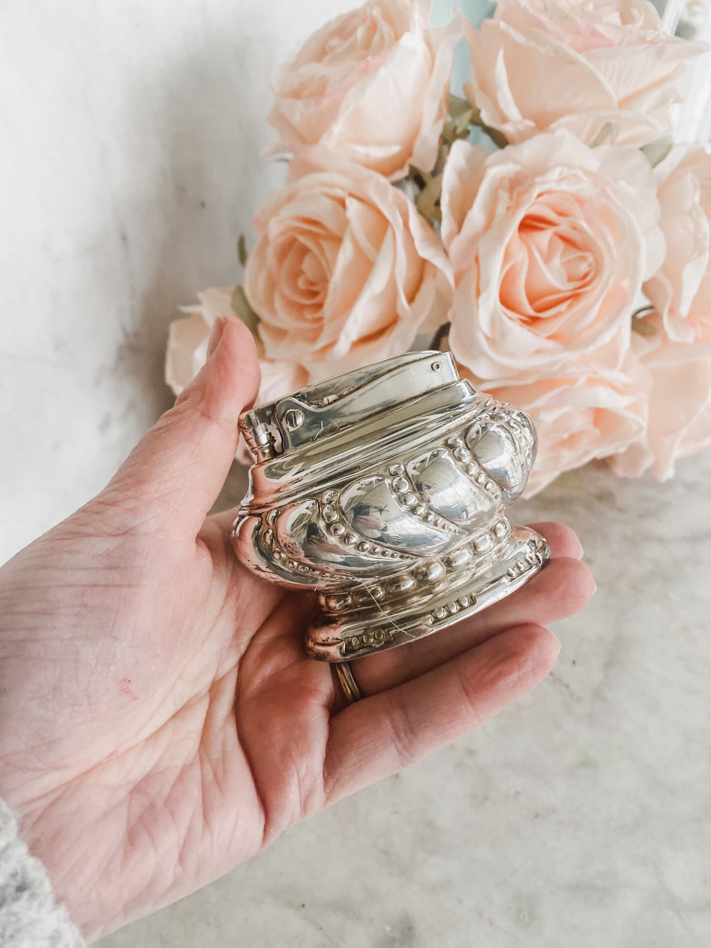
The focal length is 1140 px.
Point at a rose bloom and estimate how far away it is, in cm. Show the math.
Position in the image: (546, 252)
Edge pixels: (508, 376), (580, 142)
Apparent size = sqrt((580 - 508)^2 + (376 - 142)^2) = 245 px
Actual size ≈ 7.5 cm
Distance = focal length * actual size / apparent size = 1140 * 7.5 / 245 = 34.9 cm
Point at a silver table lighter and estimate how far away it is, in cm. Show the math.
Position in the image: (387, 503)
Edge pixels: (239, 557), (535, 448)
Apparent size = sqrt((535 - 239)^2 + (557 - 448)^2) = 315 px
Actual size ≈ 8.7 cm
Distance = focal length * actual size / apparent size = 1140 * 8.7 / 315 = 31.5 cm
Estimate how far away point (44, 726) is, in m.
0.300
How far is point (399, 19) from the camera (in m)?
0.355
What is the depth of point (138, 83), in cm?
36.6
